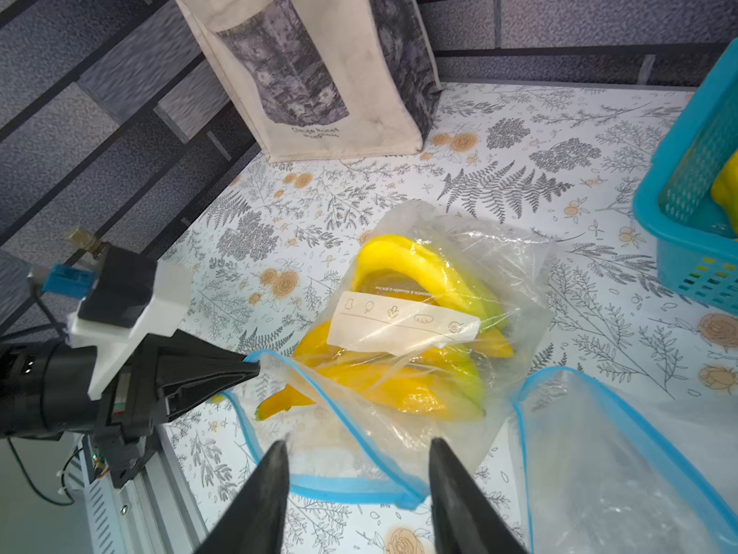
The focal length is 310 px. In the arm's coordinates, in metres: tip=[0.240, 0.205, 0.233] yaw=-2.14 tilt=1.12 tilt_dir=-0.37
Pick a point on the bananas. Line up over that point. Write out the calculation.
Bananas: pixel (410, 269)
Where the gripper would land: (454, 497)
Offset right in the image ≈ -0.002 m
Offset up in the image ≈ 0.171 m
Image right, in the arm's axes = (cos(yaw), sin(yaw)) = (cos(-2.14), sin(-2.14)) = (-0.539, -0.842)
Image up, in the arm's axes = (-sin(yaw), cos(yaw)) = (0.842, -0.539)
Move = offset right * image right + offset up * image up = -0.002 * (-0.539, -0.842) + 0.171 * (0.842, -0.539) = (0.145, -0.090) m
New position = tip + move = (0.240, 0.205) + (0.145, -0.090) = (0.385, 0.115) m
Distance to move = sqrt(0.145^2 + (-0.090)^2) = 0.171 m
Already lined up (within 0.02 m)? 0.171 >= 0.02, so no
